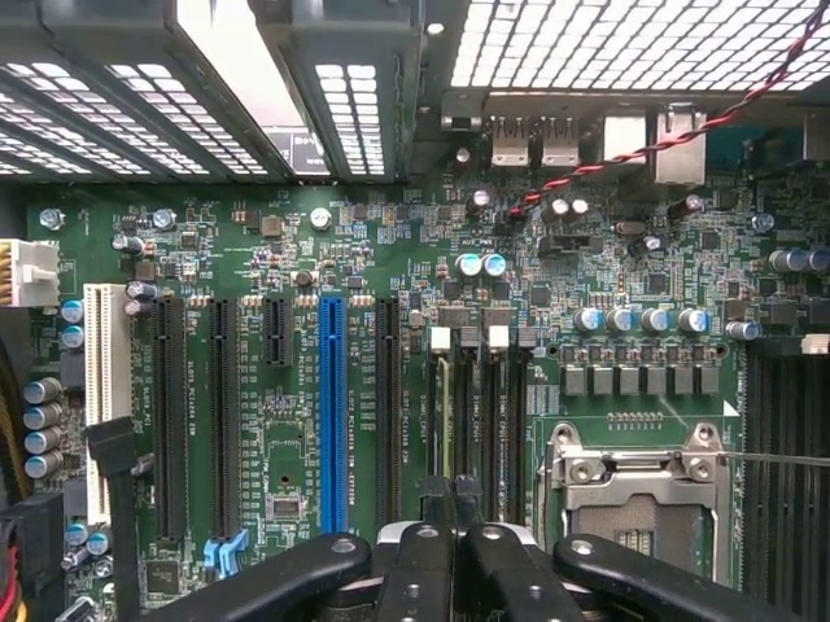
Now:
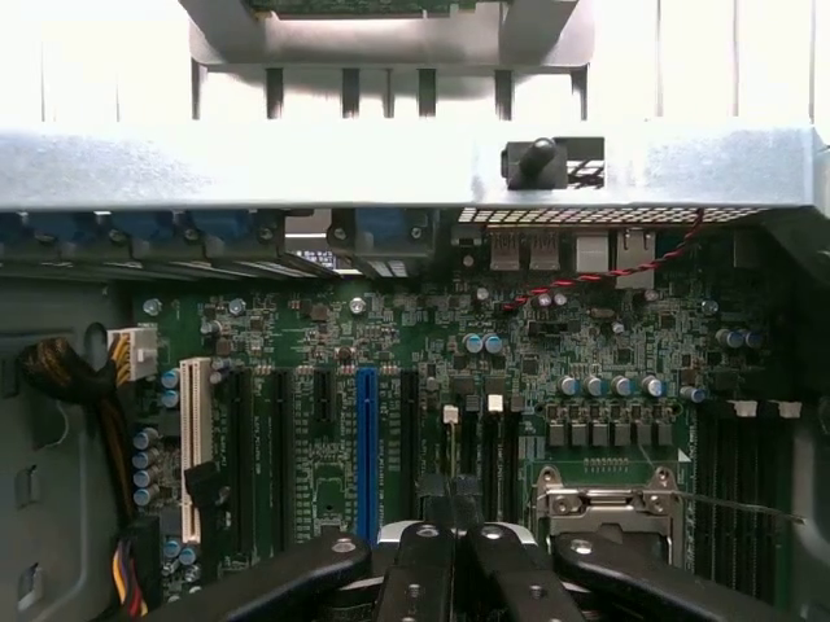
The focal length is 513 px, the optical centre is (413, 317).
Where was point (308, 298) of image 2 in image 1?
[256, 208]
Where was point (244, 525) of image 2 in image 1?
[172, 502]
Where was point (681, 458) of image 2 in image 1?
[727, 411]
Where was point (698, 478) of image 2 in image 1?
[748, 437]
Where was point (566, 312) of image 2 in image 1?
[585, 228]
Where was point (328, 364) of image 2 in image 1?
[283, 293]
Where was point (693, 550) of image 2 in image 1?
[741, 526]
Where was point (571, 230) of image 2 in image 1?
[598, 105]
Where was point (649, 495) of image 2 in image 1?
[689, 458]
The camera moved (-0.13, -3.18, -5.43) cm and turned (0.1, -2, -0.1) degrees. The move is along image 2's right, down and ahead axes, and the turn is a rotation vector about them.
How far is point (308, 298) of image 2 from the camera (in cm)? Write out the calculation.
In image 1: (256, 208)
Lens distortion: small
Corrected for the turn = (256, 208) rotated by (-0.1, 2, 0.1) degrees = (276, 210)
Shift in y = 210 - 298 = -88 px
Pixels from centre = 210 - 317 = -107 px
Depth = (focal length × move down - pixels from centre × move ahead) / shift = (513 × (-3.18) - (-107) × (-5.43)) / (-88) = (-1631.34 - 581.01) / (-88) = -2212.35 / (-88) = 25.1 cm
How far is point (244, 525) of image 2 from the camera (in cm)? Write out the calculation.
In image 1: (172, 502)
Lens distortion: small
Corrected for the turn = (172, 502) rotated by (-0.1, 2, 0.1) degrees = (193, 500)
Shift in x = 193 - 244 = -51 px
Pixels from centre = 193 - 413 = -220 px
Depth = (focal length × move right - pixels from centre × move ahead) / shift = (513 × (-0.13) - (-220) × (-5.43)) / (-51) = (-66.69 - 1194.6) / (-51) = -1261.29 / (-51) = 24.7 cm
